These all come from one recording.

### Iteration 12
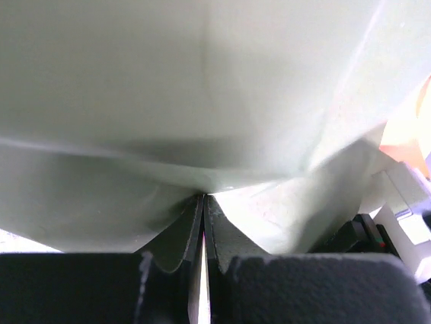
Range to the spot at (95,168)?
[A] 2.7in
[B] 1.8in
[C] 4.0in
C

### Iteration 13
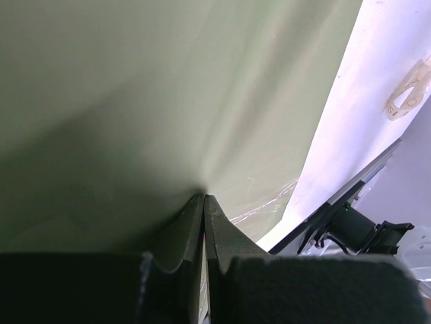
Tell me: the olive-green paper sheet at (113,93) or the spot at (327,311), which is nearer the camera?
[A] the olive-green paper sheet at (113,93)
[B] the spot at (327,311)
B
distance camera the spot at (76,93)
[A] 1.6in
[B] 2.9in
B
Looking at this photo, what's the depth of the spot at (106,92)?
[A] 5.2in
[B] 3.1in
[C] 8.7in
B

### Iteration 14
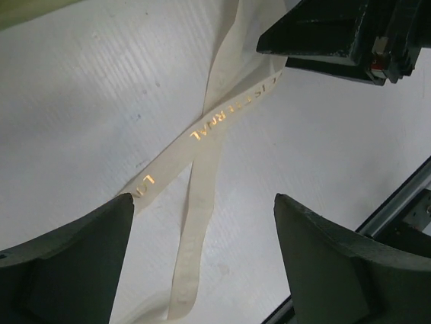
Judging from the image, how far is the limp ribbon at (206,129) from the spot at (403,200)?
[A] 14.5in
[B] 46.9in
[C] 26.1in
A
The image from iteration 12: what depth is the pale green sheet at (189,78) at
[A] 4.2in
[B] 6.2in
A
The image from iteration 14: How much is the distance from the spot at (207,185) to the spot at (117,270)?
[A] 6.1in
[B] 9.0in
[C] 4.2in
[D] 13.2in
A
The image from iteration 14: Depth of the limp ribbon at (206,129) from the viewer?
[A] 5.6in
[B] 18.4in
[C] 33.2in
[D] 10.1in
D
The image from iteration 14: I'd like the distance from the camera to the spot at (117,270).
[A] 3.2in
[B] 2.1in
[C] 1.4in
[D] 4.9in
D
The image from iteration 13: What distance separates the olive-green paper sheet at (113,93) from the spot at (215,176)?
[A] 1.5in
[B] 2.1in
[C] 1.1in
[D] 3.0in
D
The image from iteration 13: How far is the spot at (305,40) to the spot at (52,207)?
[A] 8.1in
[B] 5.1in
B
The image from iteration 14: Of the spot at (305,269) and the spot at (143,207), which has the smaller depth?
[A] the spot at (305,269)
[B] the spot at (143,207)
A
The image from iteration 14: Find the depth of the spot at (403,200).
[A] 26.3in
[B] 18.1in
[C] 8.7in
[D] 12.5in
B
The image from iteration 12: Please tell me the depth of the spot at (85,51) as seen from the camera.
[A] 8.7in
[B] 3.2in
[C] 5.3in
B
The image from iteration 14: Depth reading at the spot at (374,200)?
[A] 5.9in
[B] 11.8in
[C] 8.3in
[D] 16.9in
D
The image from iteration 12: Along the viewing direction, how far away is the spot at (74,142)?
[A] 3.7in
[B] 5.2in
A
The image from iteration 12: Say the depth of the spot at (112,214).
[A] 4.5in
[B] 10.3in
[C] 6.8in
A
